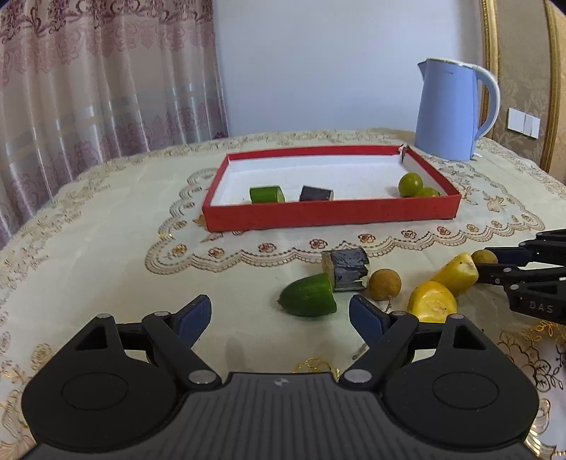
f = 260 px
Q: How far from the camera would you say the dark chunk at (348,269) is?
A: approx. 198mm
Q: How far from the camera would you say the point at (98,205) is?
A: approx. 390mm
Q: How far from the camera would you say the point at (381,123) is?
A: approx. 1095mm
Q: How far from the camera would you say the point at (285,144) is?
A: approx. 564mm
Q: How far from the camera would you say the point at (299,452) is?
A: approx. 38mm
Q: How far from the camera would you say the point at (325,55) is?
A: approx. 981mm
